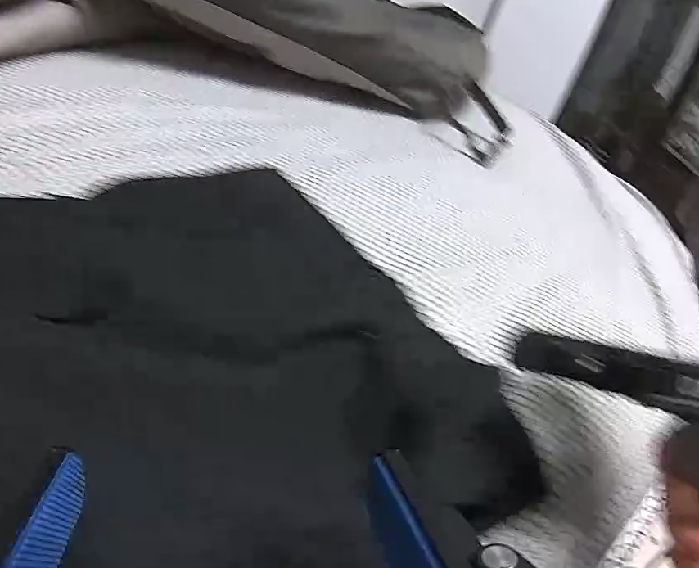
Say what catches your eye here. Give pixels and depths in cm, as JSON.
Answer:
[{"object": "black pants", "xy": [174, 383], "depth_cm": 24.5}]

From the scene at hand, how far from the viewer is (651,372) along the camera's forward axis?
0.23 m

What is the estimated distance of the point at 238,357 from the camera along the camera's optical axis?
0.27 m

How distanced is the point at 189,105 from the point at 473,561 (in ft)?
2.04

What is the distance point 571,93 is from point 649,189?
635mm

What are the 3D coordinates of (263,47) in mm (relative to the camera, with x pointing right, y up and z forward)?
(-101, 321, 633)

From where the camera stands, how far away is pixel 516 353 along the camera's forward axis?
10.98 inches

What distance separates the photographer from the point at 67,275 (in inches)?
10.53

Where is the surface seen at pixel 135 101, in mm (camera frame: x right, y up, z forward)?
(-251, 233, 564)

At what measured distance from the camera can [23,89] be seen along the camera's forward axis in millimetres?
505

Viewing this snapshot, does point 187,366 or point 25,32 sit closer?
point 187,366

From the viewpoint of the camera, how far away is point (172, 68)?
0.67m

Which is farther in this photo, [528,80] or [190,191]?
[528,80]

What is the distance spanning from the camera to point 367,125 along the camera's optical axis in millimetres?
732

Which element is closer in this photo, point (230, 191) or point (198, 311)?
point (198, 311)

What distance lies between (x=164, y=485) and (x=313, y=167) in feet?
1.43

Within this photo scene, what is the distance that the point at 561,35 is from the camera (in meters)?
2.28

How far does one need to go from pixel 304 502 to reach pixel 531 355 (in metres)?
0.15
